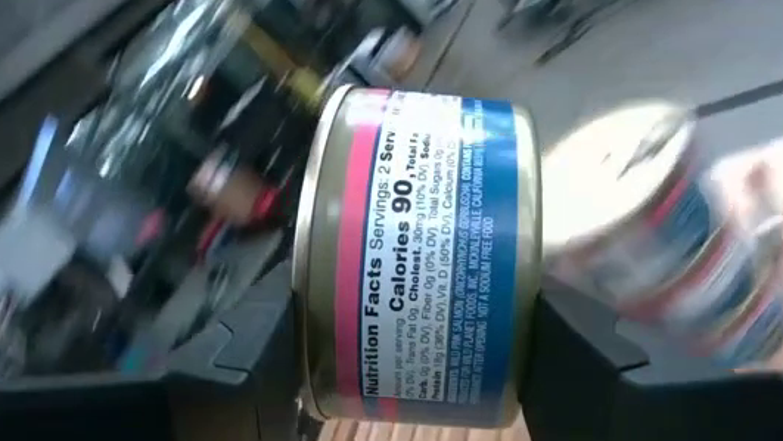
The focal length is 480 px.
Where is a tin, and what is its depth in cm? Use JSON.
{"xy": [418, 272], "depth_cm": 8.7}
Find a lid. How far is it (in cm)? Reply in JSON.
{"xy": [611, 162], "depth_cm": 22.1}
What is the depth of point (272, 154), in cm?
245.1
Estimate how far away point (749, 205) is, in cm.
29.2
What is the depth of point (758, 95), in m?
1.636
